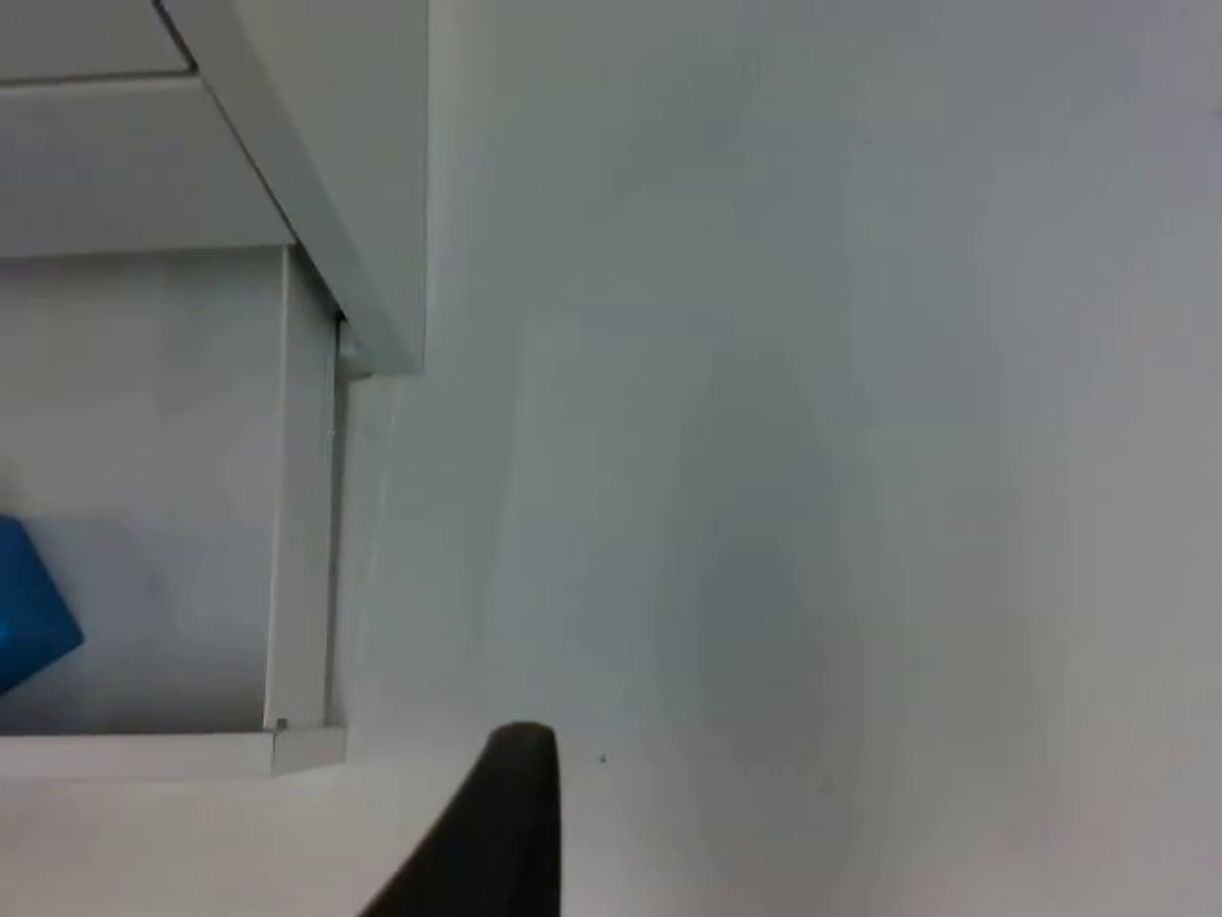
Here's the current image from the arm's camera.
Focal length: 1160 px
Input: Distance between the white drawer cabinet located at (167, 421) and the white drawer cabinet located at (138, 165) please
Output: around 146 millimeters
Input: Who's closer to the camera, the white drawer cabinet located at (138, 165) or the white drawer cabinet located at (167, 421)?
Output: the white drawer cabinet located at (138, 165)
